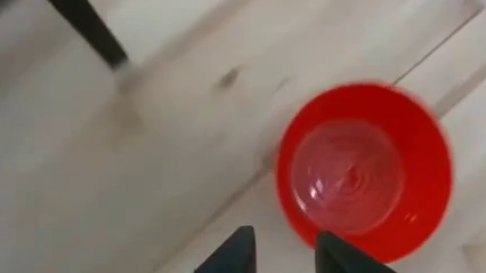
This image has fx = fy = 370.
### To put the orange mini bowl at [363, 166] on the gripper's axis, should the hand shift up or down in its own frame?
down

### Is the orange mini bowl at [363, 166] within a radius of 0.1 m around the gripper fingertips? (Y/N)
N

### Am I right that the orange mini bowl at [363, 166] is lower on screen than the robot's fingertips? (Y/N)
N

